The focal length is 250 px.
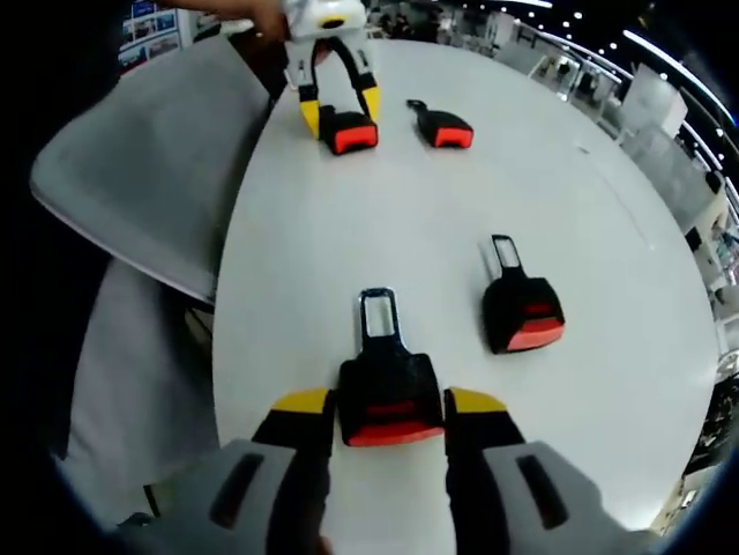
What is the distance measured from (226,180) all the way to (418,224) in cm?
21.9

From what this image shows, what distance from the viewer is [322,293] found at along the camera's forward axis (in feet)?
0.502

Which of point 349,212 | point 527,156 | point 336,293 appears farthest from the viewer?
point 527,156

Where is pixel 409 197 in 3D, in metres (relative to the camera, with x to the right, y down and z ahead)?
(0.026, -0.072, 0.197)

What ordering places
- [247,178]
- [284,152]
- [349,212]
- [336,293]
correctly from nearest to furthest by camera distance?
1. [336,293]
2. [349,212]
3. [247,178]
4. [284,152]

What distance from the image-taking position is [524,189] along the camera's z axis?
217mm

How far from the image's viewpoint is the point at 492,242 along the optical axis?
17.1cm

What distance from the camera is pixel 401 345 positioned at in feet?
0.415

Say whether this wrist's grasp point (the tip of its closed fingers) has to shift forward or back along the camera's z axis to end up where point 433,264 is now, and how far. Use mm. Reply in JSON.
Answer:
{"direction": "forward", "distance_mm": 41}

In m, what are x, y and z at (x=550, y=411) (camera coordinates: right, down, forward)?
(0.117, 0.087, 0.118)

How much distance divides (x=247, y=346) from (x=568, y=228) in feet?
1.002

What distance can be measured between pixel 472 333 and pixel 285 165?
227 millimetres

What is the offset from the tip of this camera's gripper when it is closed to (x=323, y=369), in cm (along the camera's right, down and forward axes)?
(-3.5, -1.2, 0.6)

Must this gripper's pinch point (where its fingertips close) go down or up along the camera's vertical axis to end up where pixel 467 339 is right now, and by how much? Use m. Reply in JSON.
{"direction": "up", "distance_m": 0.027}

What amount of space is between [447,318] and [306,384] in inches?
3.70

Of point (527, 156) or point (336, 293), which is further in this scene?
point (527, 156)

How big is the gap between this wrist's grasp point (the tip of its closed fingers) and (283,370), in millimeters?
61

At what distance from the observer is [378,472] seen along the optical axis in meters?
0.104

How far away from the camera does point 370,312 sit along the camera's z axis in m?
0.147

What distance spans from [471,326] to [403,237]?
3.11 inches

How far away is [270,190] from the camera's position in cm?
19.8

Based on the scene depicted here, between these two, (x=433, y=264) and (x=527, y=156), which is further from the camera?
(x=527, y=156)

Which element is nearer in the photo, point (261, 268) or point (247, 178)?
point (261, 268)

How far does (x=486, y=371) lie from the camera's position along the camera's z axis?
0.132 metres

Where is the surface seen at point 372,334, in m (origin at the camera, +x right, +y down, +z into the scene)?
(-0.003, 0.031, 0.141)

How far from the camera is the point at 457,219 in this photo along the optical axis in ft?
0.615

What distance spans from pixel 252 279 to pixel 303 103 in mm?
194
